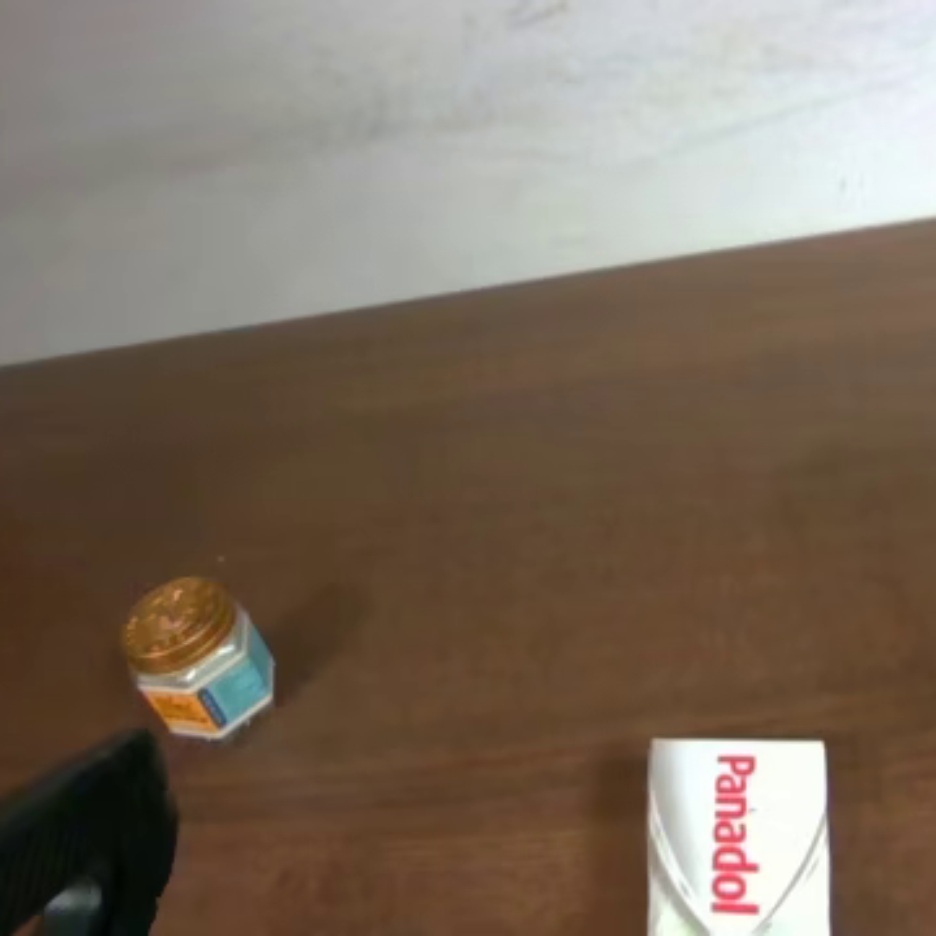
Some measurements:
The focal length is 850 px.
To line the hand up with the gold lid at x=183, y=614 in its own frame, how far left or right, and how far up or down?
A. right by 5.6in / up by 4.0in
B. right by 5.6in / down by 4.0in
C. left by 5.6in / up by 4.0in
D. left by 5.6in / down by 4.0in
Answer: D. left by 5.6in / down by 4.0in
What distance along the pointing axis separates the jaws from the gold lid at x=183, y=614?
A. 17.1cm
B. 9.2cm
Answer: A. 17.1cm
